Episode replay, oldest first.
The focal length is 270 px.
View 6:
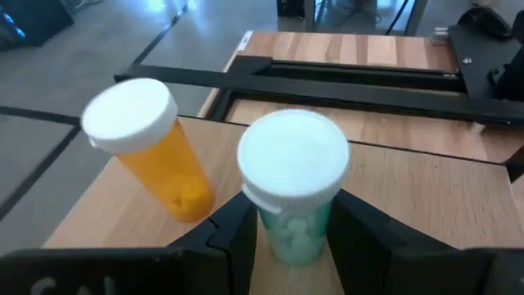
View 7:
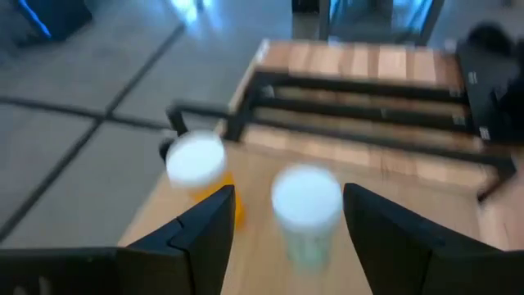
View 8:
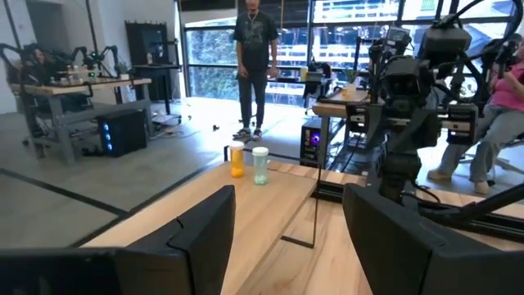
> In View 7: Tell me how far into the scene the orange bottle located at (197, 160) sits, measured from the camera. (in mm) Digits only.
111
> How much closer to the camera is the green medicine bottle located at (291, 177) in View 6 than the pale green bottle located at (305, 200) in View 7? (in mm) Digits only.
38
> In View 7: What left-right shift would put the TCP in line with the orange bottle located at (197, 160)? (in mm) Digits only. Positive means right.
-38
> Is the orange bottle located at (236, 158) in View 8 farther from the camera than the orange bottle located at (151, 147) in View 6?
Yes.
